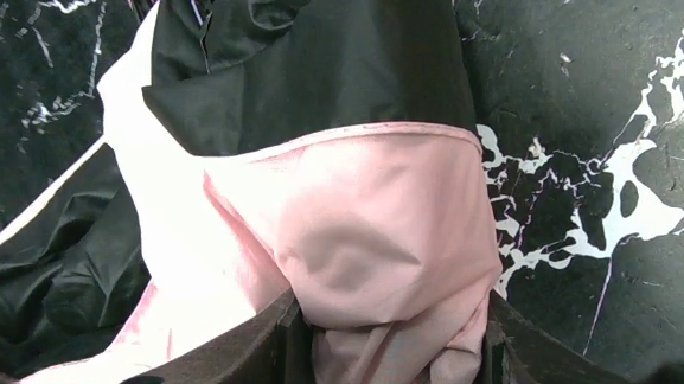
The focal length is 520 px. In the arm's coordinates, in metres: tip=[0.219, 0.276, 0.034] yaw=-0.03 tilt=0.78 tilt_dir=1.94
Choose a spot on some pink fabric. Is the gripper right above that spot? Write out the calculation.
Pink fabric: pixel (340, 217)
Going straight down, the gripper lands at: (393, 290)
Error right in the picture ≈ 0.007 m, ignoring height (the point only appears left of the landing spot because of the viewpoint)
Error up in the picture ≈ 0.027 m
Picture right, in the arm's axes = (cos(yaw), sin(yaw)) = (cos(-0.03), sin(-0.03)) = (1.000, -0.030)
Picture up, in the arm's axes = (-sin(yaw), cos(yaw)) = (0.030, 1.000)
Move = error right * picture right + error up * picture up = 0.007 * (1.000, -0.030) + 0.027 * (0.030, 1.000) = (0.008, 0.027) m
New position = tip + move = (0.219, 0.276) + (0.008, 0.027) = (0.227, 0.303) m
Distance to move = sqrt(0.008^2 + 0.027^2) = 0.028 m
Lined up (within 0.02 m)? 0.028 >= 0.02, so no
